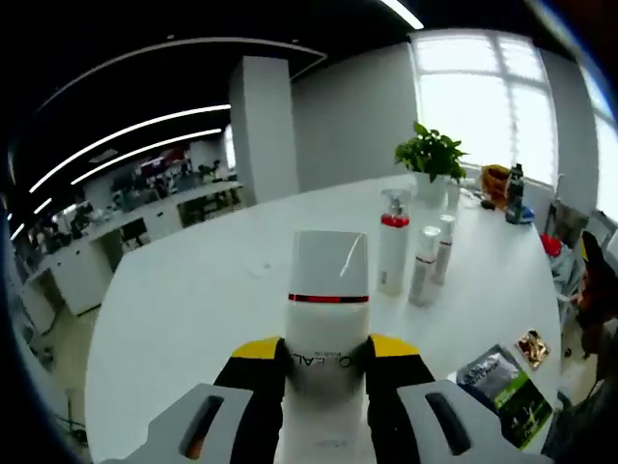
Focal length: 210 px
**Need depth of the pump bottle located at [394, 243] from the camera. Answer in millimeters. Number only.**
283

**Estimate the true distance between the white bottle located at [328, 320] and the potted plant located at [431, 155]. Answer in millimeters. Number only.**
966

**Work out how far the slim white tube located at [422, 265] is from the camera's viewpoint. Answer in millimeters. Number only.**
258

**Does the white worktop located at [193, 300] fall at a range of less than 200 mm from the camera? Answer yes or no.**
No.

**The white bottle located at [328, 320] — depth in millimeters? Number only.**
90

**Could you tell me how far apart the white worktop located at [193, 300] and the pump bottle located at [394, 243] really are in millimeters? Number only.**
375

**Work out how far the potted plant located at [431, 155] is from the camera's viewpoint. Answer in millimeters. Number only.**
777

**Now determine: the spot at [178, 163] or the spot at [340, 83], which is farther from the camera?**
spot at [178, 163]

